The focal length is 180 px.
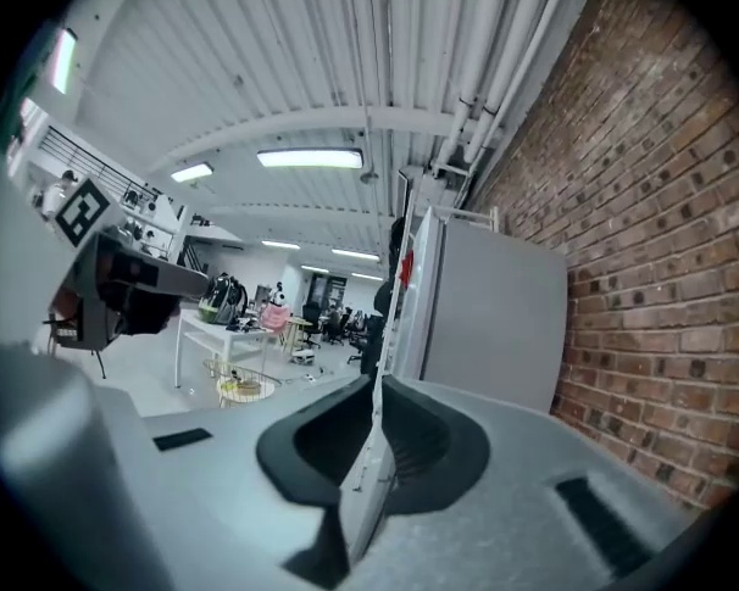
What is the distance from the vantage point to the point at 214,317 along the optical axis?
129.1 centimetres

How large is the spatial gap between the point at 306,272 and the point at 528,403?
16.827 ft

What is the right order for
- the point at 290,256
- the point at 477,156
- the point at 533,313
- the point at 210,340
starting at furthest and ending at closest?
the point at 290,256
the point at 210,340
the point at 477,156
the point at 533,313

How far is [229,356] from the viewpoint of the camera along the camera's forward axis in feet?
4.075

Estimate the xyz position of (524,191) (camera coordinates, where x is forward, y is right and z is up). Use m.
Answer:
(0.780, 0.914, 0.600)

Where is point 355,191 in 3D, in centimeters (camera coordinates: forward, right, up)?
(262.6, -22.9, 162.3)

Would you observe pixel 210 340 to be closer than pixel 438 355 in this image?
No

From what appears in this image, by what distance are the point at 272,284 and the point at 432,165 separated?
448.1 cm

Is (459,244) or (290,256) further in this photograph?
(290,256)

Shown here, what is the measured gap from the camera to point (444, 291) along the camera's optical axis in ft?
1.602

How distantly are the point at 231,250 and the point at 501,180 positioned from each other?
6.182 meters

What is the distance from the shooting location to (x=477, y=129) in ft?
2.870

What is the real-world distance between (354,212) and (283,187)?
1350 mm

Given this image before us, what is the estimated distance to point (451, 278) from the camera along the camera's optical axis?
1.607 feet

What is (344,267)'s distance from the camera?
460.5cm

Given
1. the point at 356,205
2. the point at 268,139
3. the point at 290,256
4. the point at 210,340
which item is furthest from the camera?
the point at 290,256

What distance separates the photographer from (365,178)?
1709 mm

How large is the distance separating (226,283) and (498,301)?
1.916 metres

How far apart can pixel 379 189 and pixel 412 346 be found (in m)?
2.608

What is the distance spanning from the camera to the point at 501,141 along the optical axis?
99.0 cm

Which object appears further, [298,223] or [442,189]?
[298,223]

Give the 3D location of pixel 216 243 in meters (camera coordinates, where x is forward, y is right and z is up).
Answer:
(4.599, -4.716, 1.541)

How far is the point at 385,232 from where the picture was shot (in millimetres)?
3567
